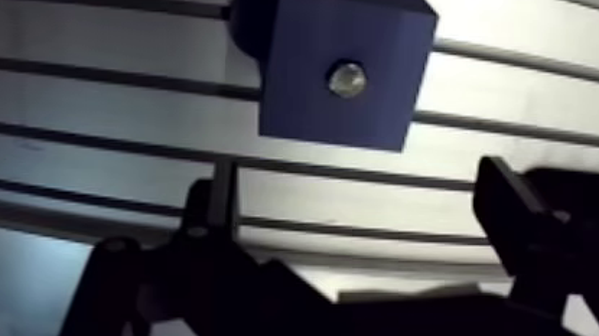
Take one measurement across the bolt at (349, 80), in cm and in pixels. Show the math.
Physical size ≈ 1.8 cm
Opposite edges: (328, 80), (365, 80)
Size in pixels = 365 − 328 = 37 px
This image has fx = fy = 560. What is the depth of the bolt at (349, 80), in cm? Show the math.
Depth = focal length × physical size ÷ size in pixels = 560 × 1.8 ÷ 37 = 27.2 cm
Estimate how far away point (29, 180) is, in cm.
37.7
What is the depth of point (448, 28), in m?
0.316
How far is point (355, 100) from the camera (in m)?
0.263
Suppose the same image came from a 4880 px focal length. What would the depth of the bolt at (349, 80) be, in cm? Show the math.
Depth = focal length × physical size ÷ size in pixels = 4880 × 1.8 ÷ 37 = 237.4 cm
